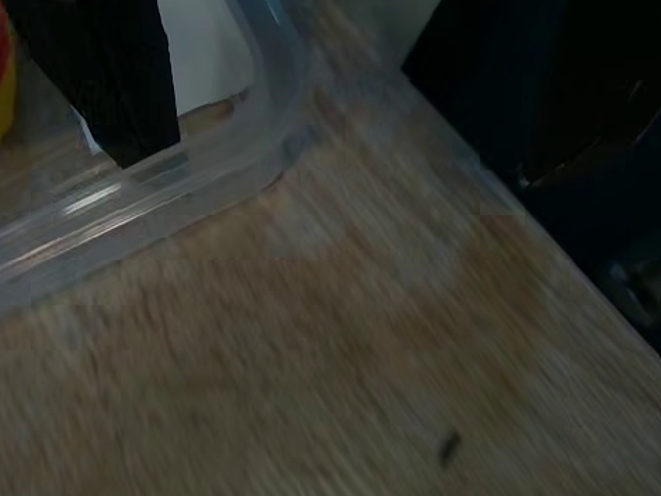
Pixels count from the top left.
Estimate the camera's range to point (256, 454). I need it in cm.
14.7 cm
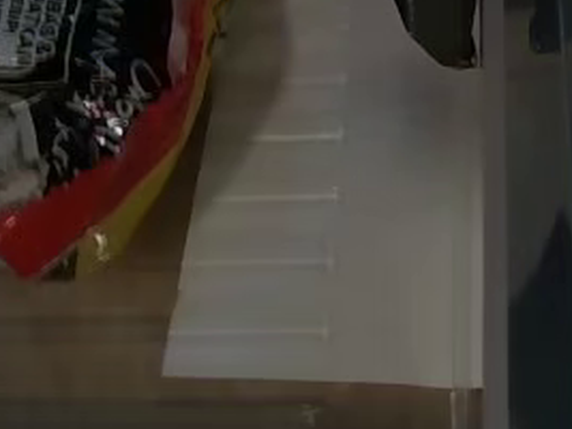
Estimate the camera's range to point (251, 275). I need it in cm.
16.0 cm
